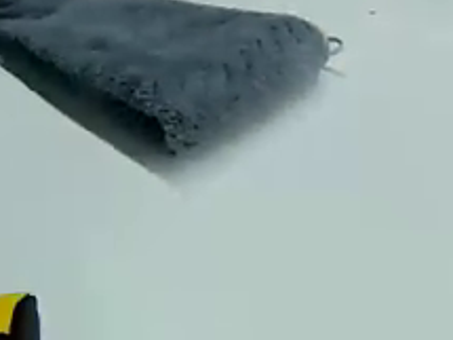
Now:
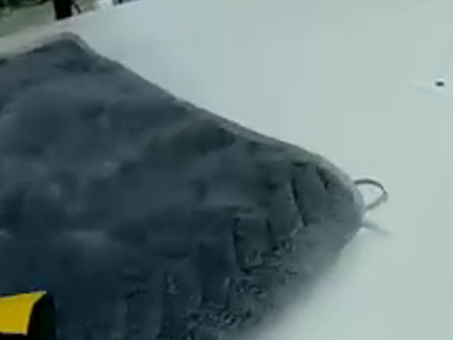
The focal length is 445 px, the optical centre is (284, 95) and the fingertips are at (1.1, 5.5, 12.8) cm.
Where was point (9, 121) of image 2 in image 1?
[68, 12]
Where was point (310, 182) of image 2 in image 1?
[299, 27]
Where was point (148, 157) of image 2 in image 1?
[185, 24]
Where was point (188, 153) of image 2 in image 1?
[212, 21]
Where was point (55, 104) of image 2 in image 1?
[103, 3]
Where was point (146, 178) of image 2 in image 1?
[189, 31]
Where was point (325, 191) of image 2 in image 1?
[308, 31]
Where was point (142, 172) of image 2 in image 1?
[184, 29]
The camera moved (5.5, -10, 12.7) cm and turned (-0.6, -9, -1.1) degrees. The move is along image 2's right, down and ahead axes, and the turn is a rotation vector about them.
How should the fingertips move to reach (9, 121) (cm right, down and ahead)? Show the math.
In image 1: (68, 12)
Lens distortion: too large to triangulate
Estimated depth ≈ 26.5 cm
Right of the camera ≈ -19.0 cm
Down from the camera ≈ 1.8 cm
Offset = (right, down, depth) - fingertips = (-19.0, 1.8, 26.5) - (1.1, 5.5, 12.8) = (-20.1, -3.7, 13.7) cm
Between the fingers? no
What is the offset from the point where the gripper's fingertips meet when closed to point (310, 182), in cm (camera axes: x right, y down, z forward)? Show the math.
In image 1: (299, 27)
Lens distortion: small
With the camera's turn undone = (299, 27) rotated by (0.6, 9, 1.1) degrees = (371, 22)
Disparity in y = 22 - 182 = -160 px
Pixels from centre = 22 - 95 = -73 px
Depth = (focal length × move down - pixels from centre × move ahead) / disparity = (445 × (-10) - (-73) × 12.7) / (-160) = (-4450 - (-927.1)) / (-160) = -3522.9 / (-160) = 22.0 cm
Right of the camera = (x - centre x) × depth / focal length = (310 - 284) × 22.0 / 445 = 1.3 cm
Down from the camera = (y - centre y) × depth / focal length = (182 - 95) × 22.0 / 445 = 4.3 cm
Offset = (right, down, depth) - fingertips = (1.3, 4.3, 22.0) - (1.1, 5.5, 12.8) = (0.2, -1.2, 9.2) cm
Between the fingers? no
